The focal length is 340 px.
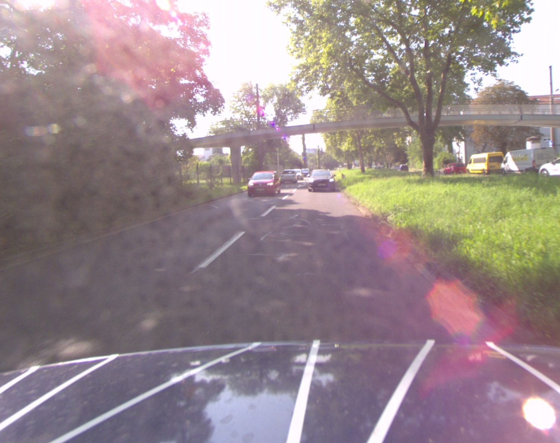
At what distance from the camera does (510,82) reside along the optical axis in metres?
43.9

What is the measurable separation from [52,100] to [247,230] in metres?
5.40

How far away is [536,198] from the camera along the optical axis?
7.77 metres

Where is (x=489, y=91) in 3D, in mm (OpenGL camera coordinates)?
(30837, 18848, -44149)

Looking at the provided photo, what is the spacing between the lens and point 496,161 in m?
33.8

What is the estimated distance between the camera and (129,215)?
1130cm

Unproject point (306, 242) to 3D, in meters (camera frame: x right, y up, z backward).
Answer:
(0.64, -0.43, -7.76)

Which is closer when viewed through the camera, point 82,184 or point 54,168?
point 54,168

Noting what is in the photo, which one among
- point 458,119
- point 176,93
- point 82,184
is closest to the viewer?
point 82,184

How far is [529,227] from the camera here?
230 inches

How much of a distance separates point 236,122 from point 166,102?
83.1ft

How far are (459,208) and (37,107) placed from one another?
9348mm

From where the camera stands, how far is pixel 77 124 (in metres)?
8.41

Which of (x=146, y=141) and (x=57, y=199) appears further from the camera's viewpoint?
(x=146, y=141)

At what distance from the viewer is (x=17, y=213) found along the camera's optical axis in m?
7.39

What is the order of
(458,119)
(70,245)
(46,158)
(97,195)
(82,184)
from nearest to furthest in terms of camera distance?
(46,158), (70,245), (82,184), (97,195), (458,119)

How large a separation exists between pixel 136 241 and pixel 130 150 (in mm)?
3833

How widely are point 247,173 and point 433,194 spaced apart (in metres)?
29.2

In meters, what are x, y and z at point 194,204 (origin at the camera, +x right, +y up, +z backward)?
(-3.75, 0.83, -15.81)

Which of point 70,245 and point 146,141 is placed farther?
point 146,141

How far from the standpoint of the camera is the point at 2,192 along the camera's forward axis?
6973 mm

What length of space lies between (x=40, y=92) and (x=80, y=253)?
11.6 feet

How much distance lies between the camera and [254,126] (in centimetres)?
3738
